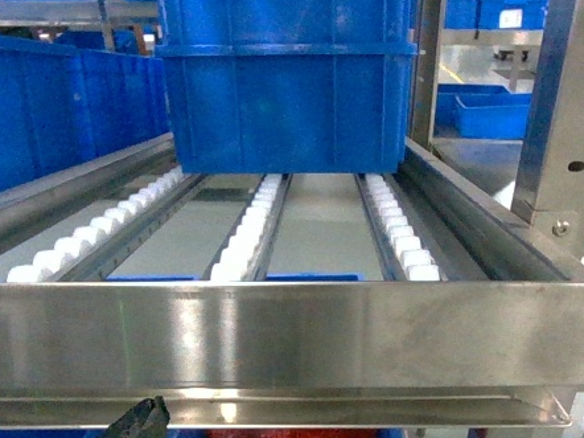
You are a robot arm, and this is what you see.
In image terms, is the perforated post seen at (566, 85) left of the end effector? No.
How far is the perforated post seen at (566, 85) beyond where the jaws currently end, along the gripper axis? About 30.7 cm.
